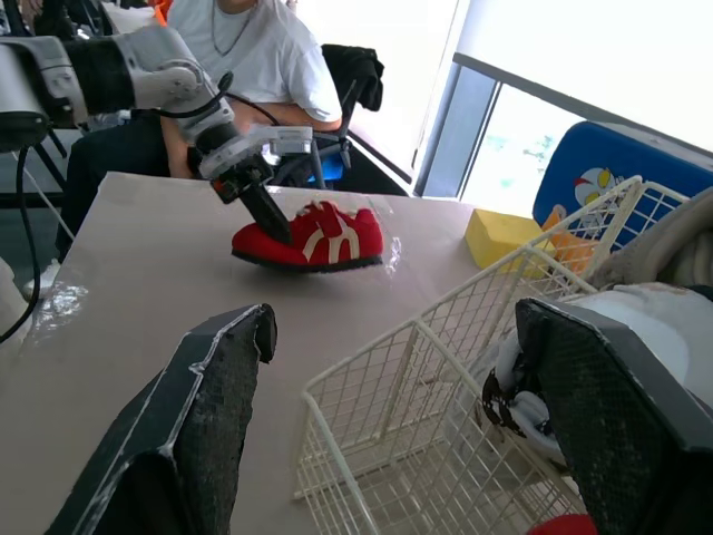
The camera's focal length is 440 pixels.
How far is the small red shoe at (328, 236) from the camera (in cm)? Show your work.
Real size ≈ 15.6 cm
Edge pixels: (233, 240), (381, 234)
Apparent size = √((381 - 233)² + (240 - 234)²) = 148 px
Distance = focal length × real size / apparent size = 440 × 15.6 / 148 = 46.4 cm
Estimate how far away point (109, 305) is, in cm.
40.4
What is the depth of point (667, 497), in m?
0.06
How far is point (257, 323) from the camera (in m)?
0.10
